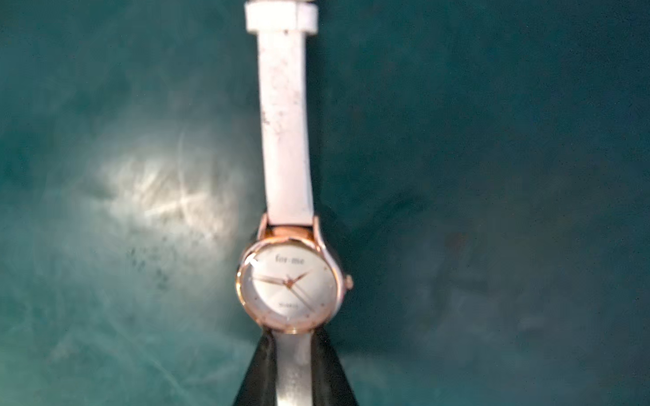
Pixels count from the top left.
> How far away from the viewer does pixel (3,21) sit? A rough figure will do.
64 mm.
> How far does pixel (95,312) lie from the point of view of this shot? A rough figure will do.
95 mm.
> How far away from the viewer does pixel (332,95) sit? A rough figure will do.
75 mm.
